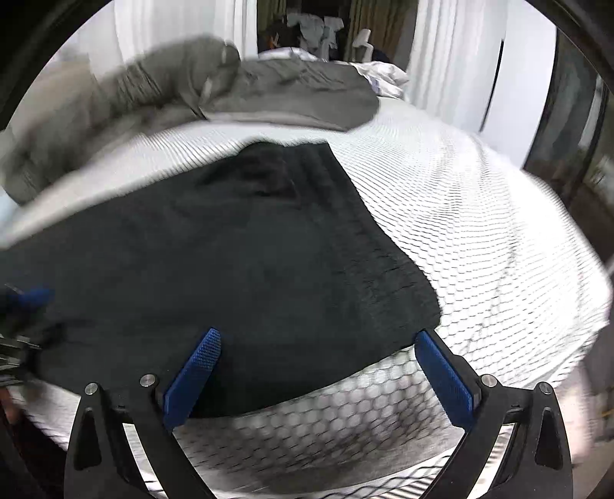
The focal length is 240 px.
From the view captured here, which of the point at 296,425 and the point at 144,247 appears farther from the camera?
the point at 144,247

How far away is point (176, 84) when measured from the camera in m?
0.527

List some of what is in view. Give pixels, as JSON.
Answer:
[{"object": "elastic waistband", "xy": [368, 238]}]

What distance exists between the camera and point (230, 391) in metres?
0.097

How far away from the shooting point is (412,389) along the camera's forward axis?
10.6cm

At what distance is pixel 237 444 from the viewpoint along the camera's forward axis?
85 millimetres

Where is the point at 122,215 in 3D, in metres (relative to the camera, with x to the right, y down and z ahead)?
(-0.216, -0.053, 0.196)

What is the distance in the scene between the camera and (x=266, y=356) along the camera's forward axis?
0.110m

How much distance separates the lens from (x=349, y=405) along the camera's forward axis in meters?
0.102

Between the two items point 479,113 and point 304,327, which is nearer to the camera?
point 304,327

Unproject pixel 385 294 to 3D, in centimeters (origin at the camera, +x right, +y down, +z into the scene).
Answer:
(4.1, 1.9, 13.3)

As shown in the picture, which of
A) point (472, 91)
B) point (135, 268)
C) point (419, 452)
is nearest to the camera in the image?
point (419, 452)

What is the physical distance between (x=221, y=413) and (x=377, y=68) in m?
1.550

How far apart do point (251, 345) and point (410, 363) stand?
8.6 centimetres

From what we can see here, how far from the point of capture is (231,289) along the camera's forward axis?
0.450ft

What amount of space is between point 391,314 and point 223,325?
94mm

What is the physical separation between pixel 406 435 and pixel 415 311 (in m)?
0.073

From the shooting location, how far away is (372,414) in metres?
0.100
